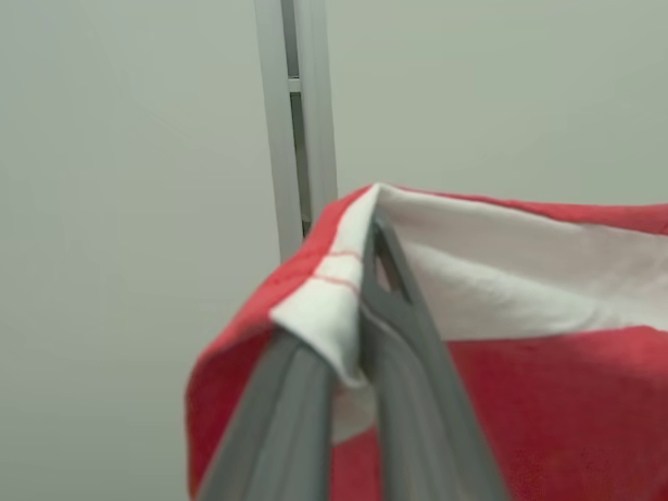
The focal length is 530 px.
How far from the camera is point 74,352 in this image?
2.030 feet

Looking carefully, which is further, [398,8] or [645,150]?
[645,150]

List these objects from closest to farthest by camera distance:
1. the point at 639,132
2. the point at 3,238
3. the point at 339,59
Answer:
the point at 3,238 < the point at 339,59 < the point at 639,132

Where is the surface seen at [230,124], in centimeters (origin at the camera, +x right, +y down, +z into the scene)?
(-12.2, -15.0, 61.6)

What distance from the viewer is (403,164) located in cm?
70.2

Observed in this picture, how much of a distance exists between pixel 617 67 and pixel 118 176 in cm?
73.0

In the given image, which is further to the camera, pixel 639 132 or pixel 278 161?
pixel 639 132

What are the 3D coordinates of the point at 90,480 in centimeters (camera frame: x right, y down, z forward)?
(-29.2, 27.6, 65.8)

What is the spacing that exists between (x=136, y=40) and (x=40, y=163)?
0.169 meters

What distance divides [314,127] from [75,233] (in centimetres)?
30.4

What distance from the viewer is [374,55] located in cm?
65.3

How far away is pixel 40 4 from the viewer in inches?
20.54

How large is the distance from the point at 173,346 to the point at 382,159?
1.158 ft

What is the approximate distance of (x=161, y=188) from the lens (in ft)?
1.992

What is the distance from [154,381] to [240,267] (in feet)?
0.560

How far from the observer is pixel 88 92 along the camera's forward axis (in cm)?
55.8

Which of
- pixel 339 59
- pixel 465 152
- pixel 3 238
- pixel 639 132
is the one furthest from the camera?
pixel 639 132

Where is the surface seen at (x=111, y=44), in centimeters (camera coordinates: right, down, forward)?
(-24.2, -22.4, 55.3)

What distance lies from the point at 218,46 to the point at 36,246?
0.302 meters

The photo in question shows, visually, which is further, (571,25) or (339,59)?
(571,25)

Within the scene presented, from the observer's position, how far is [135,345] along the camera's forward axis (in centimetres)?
64.0

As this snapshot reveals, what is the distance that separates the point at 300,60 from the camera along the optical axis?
0.628 m

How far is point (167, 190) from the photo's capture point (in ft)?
2.002
